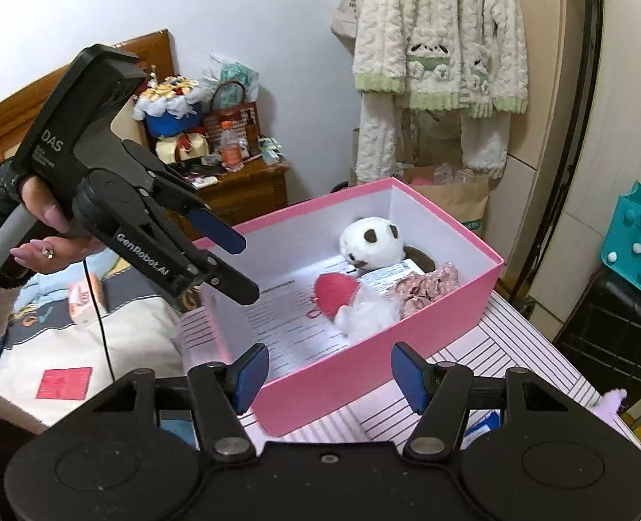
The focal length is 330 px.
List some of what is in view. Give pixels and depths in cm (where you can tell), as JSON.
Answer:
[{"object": "white mesh puff", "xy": [369, 317]}, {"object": "pink floral scrunchie", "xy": [427, 286], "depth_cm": 36.8}, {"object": "wooden nightstand", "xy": [245, 191], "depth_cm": 103.8}, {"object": "white panda plush", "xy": [369, 244], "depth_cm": 39.3}, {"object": "red fluffy ball", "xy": [334, 290], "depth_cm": 38.0}, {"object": "pink box", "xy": [378, 368], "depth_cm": 29.0}]

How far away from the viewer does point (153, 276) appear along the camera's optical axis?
15.9 centimetres

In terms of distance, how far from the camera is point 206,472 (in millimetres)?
50

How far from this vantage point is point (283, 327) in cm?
38.2

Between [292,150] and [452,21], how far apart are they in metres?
0.911

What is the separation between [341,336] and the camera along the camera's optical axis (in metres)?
0.370

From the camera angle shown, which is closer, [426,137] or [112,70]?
[112,70]

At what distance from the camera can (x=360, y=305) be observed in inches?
13.94

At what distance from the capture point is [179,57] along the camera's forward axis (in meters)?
0.975

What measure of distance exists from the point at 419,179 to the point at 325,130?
52.5 centimetres

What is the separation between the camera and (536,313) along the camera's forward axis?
40.33 inches

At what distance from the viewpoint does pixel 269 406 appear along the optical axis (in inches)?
9.44

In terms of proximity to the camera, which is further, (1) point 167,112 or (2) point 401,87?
(1) point 167,112

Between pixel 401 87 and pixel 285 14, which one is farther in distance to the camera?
pixel 285 14

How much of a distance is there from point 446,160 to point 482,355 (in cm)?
107.5

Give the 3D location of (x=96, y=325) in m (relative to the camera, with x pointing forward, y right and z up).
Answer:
(0.675, -0.561, -0.154)

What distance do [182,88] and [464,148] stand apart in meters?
0.977

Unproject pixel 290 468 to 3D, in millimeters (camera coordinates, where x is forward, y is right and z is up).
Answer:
(52, -6, -38)
